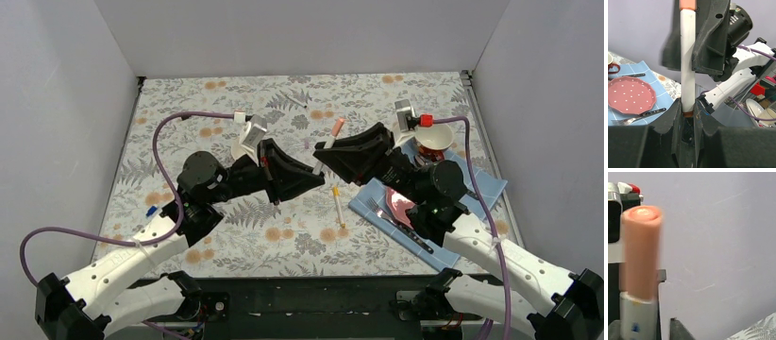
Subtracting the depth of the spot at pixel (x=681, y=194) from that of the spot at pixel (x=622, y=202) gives -21 in.
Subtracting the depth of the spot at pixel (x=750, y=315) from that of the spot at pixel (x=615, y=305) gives -26 in.
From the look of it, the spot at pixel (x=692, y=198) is 30 in from the camera.
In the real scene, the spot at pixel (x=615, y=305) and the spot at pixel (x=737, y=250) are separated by 25 in, point to point.
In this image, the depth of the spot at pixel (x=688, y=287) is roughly 32 in.
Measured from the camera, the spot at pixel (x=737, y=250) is 32 in away.
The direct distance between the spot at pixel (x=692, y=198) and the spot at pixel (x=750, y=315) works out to 14 in.
